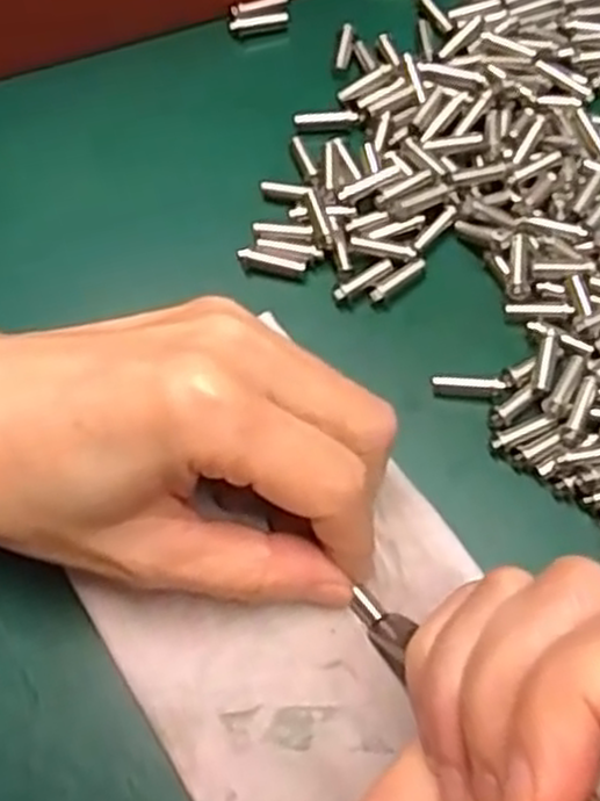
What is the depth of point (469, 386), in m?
0.252
